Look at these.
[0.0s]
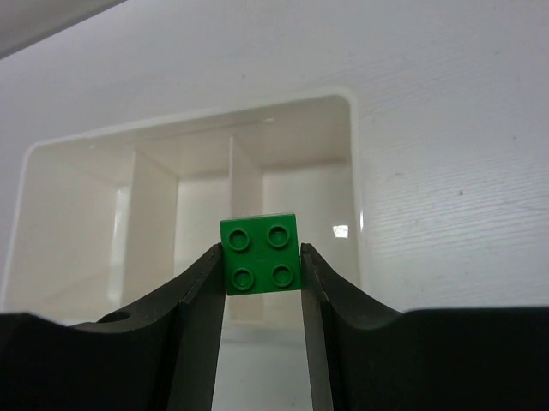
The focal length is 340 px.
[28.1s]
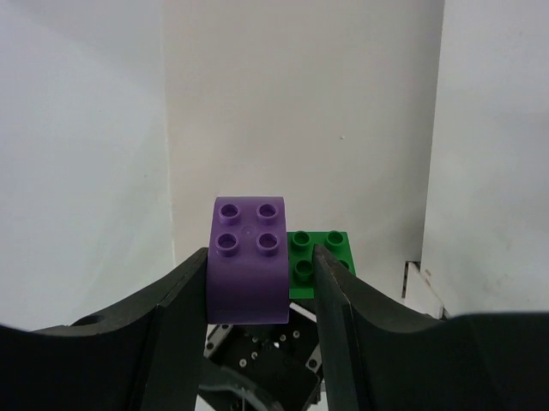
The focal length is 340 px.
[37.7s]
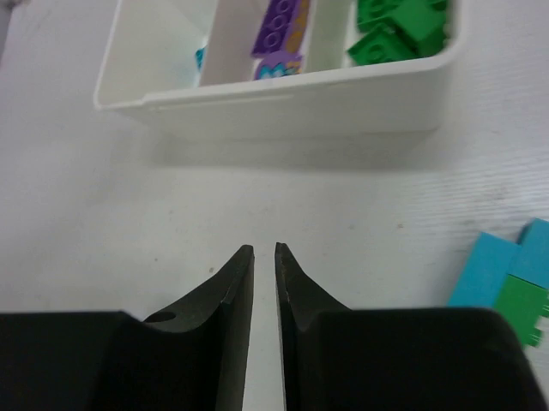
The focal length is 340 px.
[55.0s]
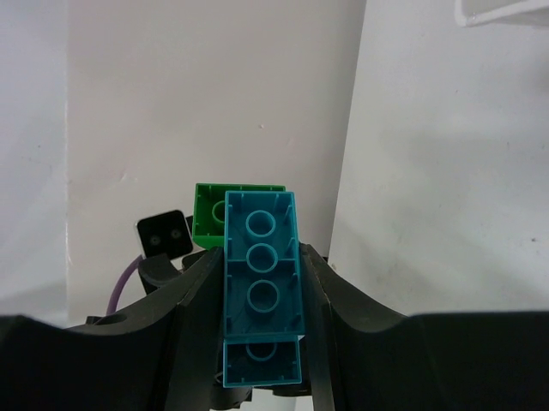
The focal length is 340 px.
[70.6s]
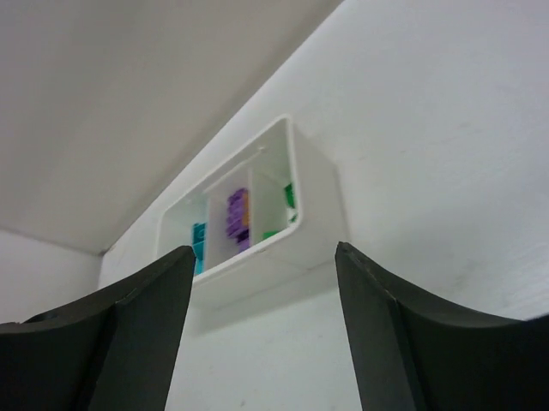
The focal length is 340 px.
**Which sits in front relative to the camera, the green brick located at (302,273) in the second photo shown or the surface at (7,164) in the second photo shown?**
I'd say the green brick located at (302,273) in the second photo shown.

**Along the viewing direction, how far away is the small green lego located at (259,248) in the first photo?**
Somewhere near 13.7 cm.

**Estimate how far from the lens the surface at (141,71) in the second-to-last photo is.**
65.0 cm from the camera.

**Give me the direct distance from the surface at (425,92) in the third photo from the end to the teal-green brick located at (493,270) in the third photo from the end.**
~9.8 cm

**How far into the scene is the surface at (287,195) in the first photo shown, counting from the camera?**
The surface at (287,195) in the first photo shown sits about 29.0 cm away.

